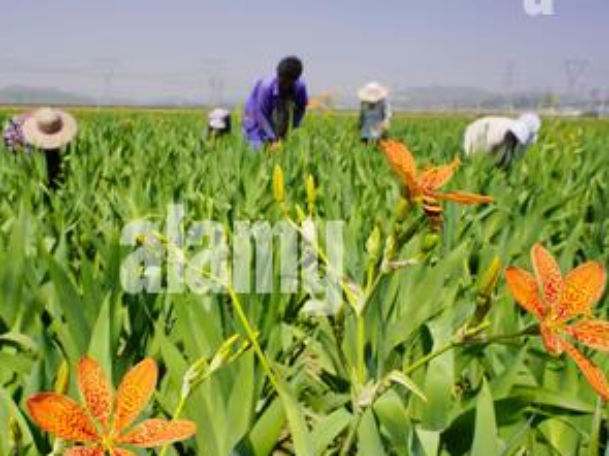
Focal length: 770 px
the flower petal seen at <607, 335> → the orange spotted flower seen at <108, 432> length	17.5 centimetres
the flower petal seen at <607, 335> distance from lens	26.7 centimetres
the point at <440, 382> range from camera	38.6 centimetres
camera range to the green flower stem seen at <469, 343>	27.6 centimetres
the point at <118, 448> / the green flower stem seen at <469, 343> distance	13.0 centimetres
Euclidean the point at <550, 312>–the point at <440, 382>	12.2 centimetres
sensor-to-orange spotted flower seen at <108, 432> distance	25.0 centimetres
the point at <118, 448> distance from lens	24.3 centimetres
